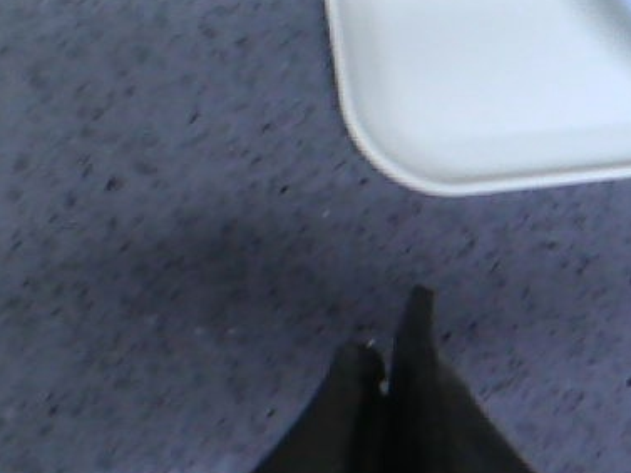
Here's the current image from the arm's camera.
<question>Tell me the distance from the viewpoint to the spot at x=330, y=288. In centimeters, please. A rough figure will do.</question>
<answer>26</answer>
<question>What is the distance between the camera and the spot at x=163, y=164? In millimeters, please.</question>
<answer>259</answer>
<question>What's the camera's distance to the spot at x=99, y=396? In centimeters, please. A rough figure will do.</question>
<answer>25</answer>
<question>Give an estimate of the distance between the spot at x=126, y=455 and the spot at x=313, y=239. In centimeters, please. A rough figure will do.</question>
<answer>8</answer>
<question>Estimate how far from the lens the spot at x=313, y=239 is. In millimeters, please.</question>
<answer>258</answer>
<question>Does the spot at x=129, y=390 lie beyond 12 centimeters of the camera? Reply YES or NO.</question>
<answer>YES</answer>
